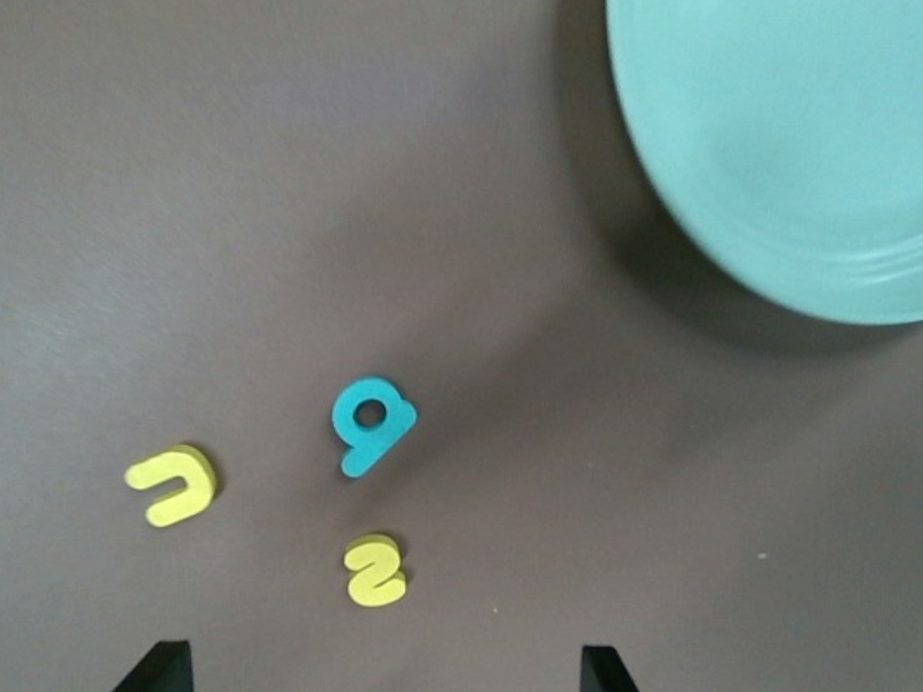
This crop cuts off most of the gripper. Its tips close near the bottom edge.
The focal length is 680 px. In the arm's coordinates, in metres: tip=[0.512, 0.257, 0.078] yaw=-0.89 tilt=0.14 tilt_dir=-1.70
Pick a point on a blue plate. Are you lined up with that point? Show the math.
Blue plate: at (809, 131)
Where the gripper would land: (383, 543)
Error right in the image ≈ 0.144 m
Error up in the image ≈ 0.136 m
Image right, in the arm's axes = (cos(yaw), sin(yaw)) = (cos(-0.89), sin(-0.89)) = (0.629, -0.777)
Image up, in the arm's axes = (-sin(yaw), cos(yaw)) = (0.777, 0.629)
Move = error right × image right + error up × image up = 0.144 × (0.629, -0.777) + 0.136 × (0.777, 0.629) = (0.196, -0.026) m
Target = tip + move = (0.512, 0.257) + (0.196, -0.026) = (0.708, 0.231) m
Distance to move = √(0.196² + (-0.026)²) = 0.198 m
Lined up (within 0.02 m)? 0.198 ≥ 0.02, so no
